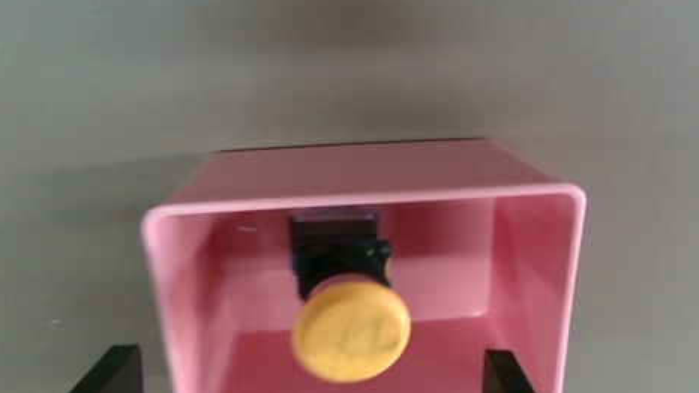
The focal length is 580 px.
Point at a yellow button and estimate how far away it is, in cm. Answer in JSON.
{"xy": [350, 330], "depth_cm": 18.9}
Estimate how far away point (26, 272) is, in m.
0.262
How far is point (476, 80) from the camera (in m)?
0.248
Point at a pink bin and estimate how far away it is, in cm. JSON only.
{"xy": [368, 173], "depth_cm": 21.5}
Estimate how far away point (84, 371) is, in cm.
28.2
